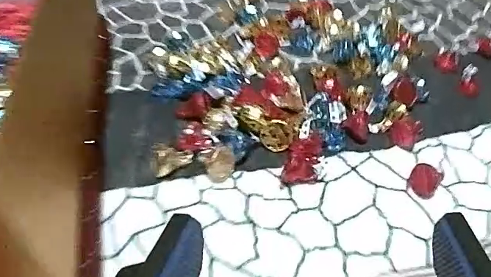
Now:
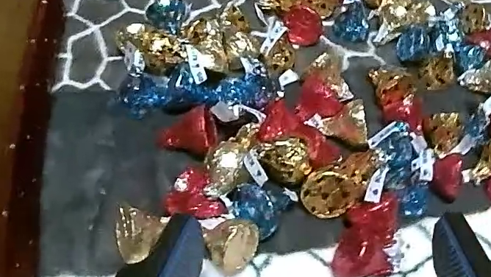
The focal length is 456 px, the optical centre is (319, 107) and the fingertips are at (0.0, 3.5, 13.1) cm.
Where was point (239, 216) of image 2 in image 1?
[223, 148]
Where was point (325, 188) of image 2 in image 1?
[274, 131]
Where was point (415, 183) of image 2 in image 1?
[333, 129]
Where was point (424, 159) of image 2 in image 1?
[340, 116]
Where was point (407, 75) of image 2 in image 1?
[333, 68]
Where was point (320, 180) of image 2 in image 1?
[270, 125]
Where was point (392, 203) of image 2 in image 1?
[318, 140]
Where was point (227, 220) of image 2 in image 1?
[215, 149]
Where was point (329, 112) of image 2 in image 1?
[280, 92]
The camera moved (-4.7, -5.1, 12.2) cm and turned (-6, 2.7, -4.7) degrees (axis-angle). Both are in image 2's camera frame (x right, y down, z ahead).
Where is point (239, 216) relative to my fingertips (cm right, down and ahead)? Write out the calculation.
Same point in image 1: (223, 148)
Lens distortion: small
Corrected for the turn = (223, 148) rotated by (6, -2.7, 4.7) degrees = (200, 91)
Parallax in y = 91 - 216 = -125 px
Pixels from centre = 91 - 107 = -16 px
Depth = (focal length * move down - pixels from centre * move ahead) / parallax = (456 * (-5.1) - (-16) * 12.2) / (-125) = (-2325.6 - (-195.2)) / (-125) = -2130.4 / (-125) = 17.0 cm
Right of the camera = (x - centre x) * depth / focal length = (239 - 319) * 17.0 / 456 = -3.0 cm
Down from the camera = (y - centre y) * depth / focal length = (216 - 107) * 17.0 / 456 = 4.1 cm
From the fingertips = (right, down, depth) - fingertips = (-3.0, 4.1, 17.0) - (0.0, 3.5, 13.1) = (-3.0, 0.6, 3.9) cm
Would closing now pinch that exact spot? no
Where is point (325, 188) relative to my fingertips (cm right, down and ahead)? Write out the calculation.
Same point in image 1: (274, 131)
Lens distortion: small
Corrected for the turn = (274, 131) rotated by (6, -2.7, 4.7) degrees = (252, 79)
Parallax in y = 79 - 188 = -109 px
Pixels from centre = 79 - 107 = -28 px
Depth = (focal length * move down - pixels from centre * move ahead) / parallax = (456 * (-5.1) - (-28) * 12.2) / (-109) = (-2325.6 - (-341.6)) / (-109) = -1984 / (-109) = 18.2 cm
Right of the camera = (x - centre x) * depth / focal length = (325 - 319) * 18.2 / 456 = 0.2 cm
Down from the camera = (y - centre y) * depth / focal length = (188 - 107) * 18.2 / 456 = 3.2 cm
From the fingertips = (right, down, depth) - fingertips = (0.2, 3.2, 18.2) - (0.0, 3.5, 13.1) = (0.2, -0.3, 5.1) cm
Would closing now pinch that exact spot? no
